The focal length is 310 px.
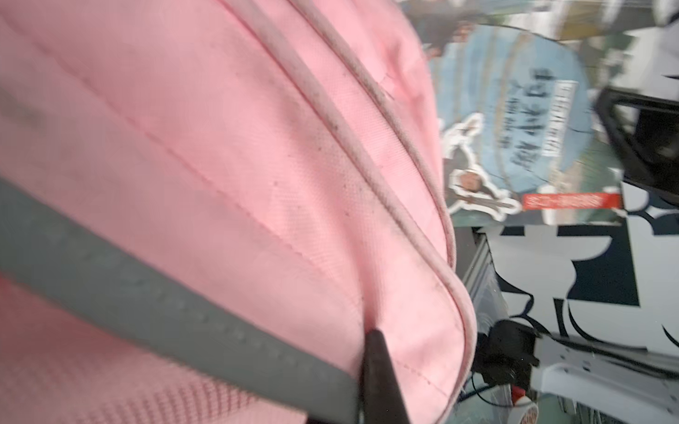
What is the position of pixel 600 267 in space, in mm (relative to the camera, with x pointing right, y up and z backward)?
(571, -111, -668)

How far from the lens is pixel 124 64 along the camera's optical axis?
0.216 ft

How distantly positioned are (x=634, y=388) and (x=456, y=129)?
0.433 m

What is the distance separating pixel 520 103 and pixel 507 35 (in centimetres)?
5.1

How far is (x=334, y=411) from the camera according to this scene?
0.072m

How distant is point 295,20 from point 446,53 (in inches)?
6.50

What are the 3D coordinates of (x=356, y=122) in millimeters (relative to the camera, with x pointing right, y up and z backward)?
(6, 30, -106)

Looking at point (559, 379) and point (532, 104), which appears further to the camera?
point (559, 379)

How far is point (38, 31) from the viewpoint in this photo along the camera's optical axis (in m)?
0.061

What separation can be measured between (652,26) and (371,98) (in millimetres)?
245

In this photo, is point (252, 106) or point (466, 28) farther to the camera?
point (466, 28)

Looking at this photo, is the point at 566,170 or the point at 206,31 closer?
the point at 206,31

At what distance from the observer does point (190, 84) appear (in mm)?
72

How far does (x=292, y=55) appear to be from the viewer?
0.272ft

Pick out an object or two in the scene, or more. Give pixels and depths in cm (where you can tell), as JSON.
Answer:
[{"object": "illustrated book", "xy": [523, 110], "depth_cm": 23.5}, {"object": "grey reflective strip", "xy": [99, 274]}]

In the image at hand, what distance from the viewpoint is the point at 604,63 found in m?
0.215

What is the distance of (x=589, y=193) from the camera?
0.253 m

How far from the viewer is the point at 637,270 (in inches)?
24.72
